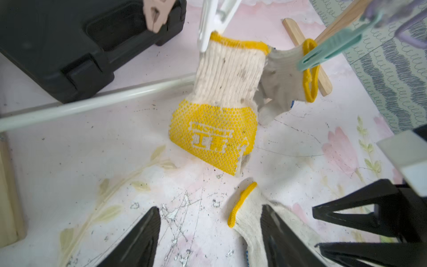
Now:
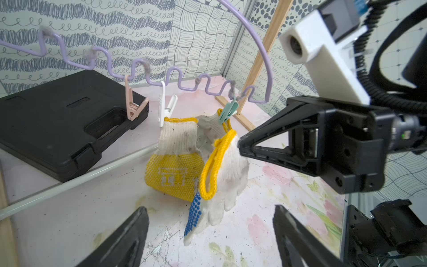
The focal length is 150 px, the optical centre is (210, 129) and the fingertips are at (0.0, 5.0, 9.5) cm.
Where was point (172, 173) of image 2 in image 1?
[209, 133]
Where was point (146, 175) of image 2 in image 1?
[171, 129]
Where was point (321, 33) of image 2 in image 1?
out of view
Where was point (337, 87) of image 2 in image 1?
out of view
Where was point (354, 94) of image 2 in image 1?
out of view
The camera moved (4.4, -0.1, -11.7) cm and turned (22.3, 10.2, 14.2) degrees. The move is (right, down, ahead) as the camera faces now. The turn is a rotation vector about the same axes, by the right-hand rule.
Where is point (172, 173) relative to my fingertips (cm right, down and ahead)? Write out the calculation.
Match in image 1: (209, 133)
Lens distortion: small, but non-square pixels can throw off triangulation
Depth by eye ≈ 28.4 cm
Right of the camera ≈ -7.2 cm
Down from the camera ≈ 7.8 cm
From the fingertips = (right, down, depth) − fingertips = (-7.2, 7.8, 28.4) − (0.0, 5.0, 9.5) = (-7.2, 2.8, 18.9) cm
If I closed now, would that point be between the fingertips? no
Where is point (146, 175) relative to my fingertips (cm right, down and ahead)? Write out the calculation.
Match in image 1: (171, 129)
Lens distortion: small, but non-square pixels can throw off triangulation
Depth by eye ≈ 27.6 cm
Right of the camera ≈ -11.7 cm
Down from the camera ≈ 7.9 cm
From the fingertips = (right, down, depth) − fingertips = (-11.7, 7.9, 27.6) − (0.0, 5.0, 9.5) = (-11.7, 2.9, 18.1) cm
If I closed now, would that point be between the fingertips? no
